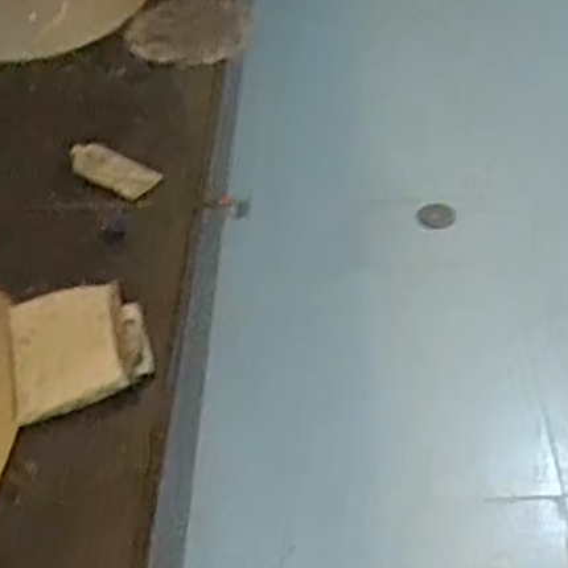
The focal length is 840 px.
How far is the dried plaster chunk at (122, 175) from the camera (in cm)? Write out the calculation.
Endpoints: (70, 148), (153, 188)
Physical span: about 9.4 cm
Span in pixels = sqrt((153 - 70)^2 + (188 - 148)^2) = 92 px
Depth = focal length * physical span / span in pixels = 840 * 9.4 / 92 = 85.8 cm
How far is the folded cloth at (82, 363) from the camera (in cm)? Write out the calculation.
Endpoints: (13, 367), (146, 326)
Physical span: about 11.4 cm
Span in pixels = sqrt((146 - 13)^2 + (367 - 326)^2) = 139 px
Depth = focal length * physical span / span in pixels = 840 * 11.4 / 139 = 68.9 cm
